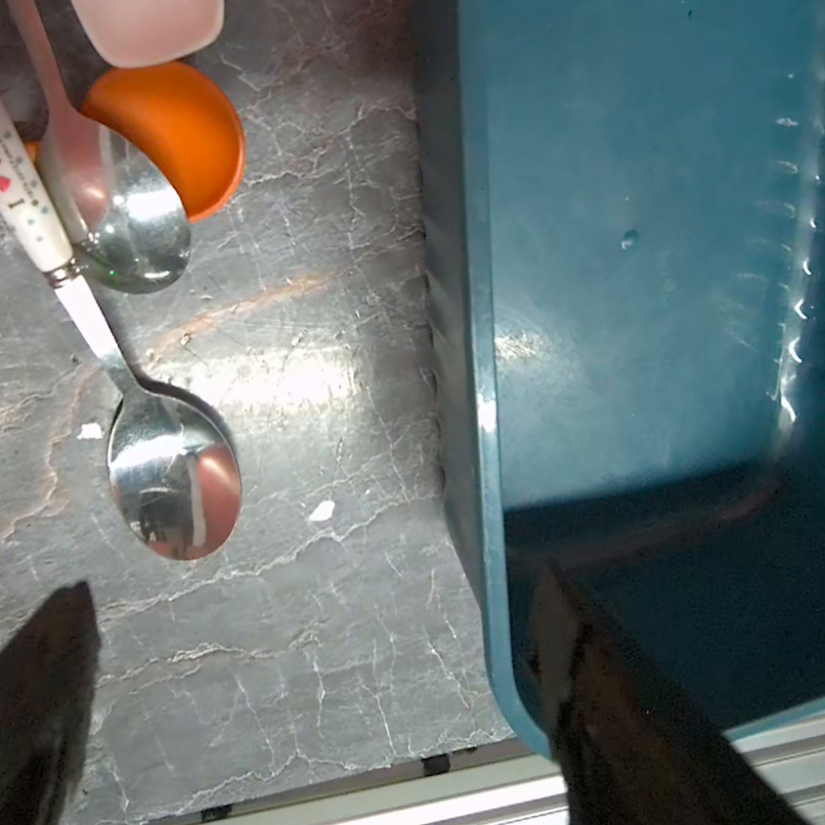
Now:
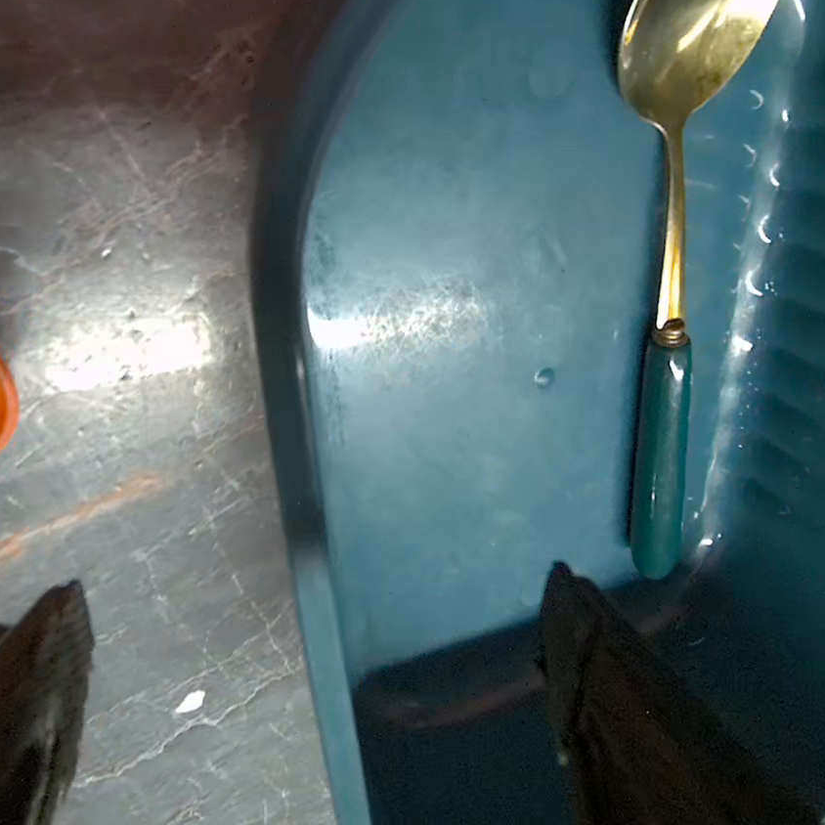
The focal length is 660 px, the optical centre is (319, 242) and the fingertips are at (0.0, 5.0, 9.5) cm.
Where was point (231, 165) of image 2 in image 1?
[394, 19]
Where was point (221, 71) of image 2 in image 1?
out of view
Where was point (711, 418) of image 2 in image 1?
[780, 303]
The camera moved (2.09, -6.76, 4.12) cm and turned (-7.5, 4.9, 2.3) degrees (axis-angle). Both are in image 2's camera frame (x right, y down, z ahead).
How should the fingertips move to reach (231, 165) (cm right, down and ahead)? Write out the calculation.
Match in image 1: (394, 19)
Lens distortion: small
Without the rotation = (394, 19) rotated by (7.5, -4.9, -2.3) degrees = (329, -83)
Shift in y = -83 − 165 = -248 px
Pixels from centre = -83 − 242 = -325 px
Depth = (focal length × move down − pixels from centre × move ahead) ÷ shift = (660 × (-6.76) − (-325) × 4.12) ÷ (-248) = (-4461.6 − (-1339)) ÷ (-248) = -3122.6 ÷ (-248) = 12.6 cm
Right of the camera = (x − centre x) × depth ÷ focal length = (231 − 319) × 12.6 ÷ 660 = -1.7 cm
Down from the camera = (y − centre y) × depth ÷ focal length = (165 − 242) × 12.6 ÷ 660 = -1.5 cm
From the fingertips = (right, down, depth) − fingertips = (-1.7, -1.5, 12.6) − (0.0, 5.0, 9.5) = (-1.7, -6.5, 3.1) cm
Between the fingers? no
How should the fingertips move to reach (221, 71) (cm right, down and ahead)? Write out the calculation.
Match in image 1: out of view, so can't triangulate
Depth ≈ 12.9 cm
Right of the camera ≈ -1.9 cm
Down from the camera ≈ -3.1 cm
From the fingertips = (right, down, depth) − fingertips = (-1.9, -3.1, 12.9) − (0.0, 5.0, 9.5) = (-1.9, -8.1, 3.4) cm
Between the fingers? no
